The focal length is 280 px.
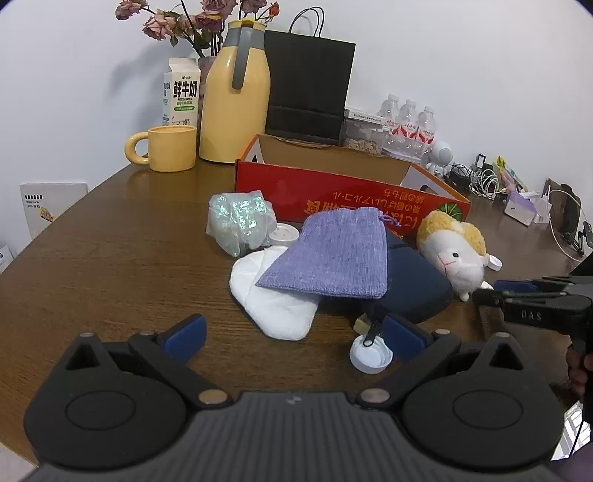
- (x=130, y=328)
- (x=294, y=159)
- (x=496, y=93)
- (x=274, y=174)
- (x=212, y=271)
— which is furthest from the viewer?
(x=496, y=93)

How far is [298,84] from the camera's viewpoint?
59.5 centimetres

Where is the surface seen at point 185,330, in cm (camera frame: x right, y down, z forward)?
(-4.8, 3.6, 11.1)

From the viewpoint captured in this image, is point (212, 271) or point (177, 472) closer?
point (177, 472)

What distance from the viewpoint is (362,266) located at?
8.24 inches

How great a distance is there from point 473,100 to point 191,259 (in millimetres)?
993

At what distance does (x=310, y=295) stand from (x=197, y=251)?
12.6cm

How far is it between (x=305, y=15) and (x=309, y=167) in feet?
1.619

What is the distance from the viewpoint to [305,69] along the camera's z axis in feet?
1.886

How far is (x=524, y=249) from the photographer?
17.15 inches

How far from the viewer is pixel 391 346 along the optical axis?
0.122 meters

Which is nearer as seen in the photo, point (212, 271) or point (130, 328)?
point (130, 328)

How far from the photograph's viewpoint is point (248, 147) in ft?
1.247

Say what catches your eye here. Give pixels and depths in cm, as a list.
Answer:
- open red cardboard box [334, 192]: 32.6 cm
- dark blue case [415, 282]: 19.1 cm
- shimmering bag [241, 218]: 23.8 cm
- purple knitted pouch [334, 256]: 24.1 cm
- yellow jug [235, 96]: 46.7 cm
- white bottle cap [371, 358]: 17.2 cm

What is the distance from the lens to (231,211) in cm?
23.9

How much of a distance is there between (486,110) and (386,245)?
0.915m

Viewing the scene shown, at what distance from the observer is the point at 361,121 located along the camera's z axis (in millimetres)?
615

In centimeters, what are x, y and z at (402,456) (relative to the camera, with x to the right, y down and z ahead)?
(2.1, 4.0, 3.9)
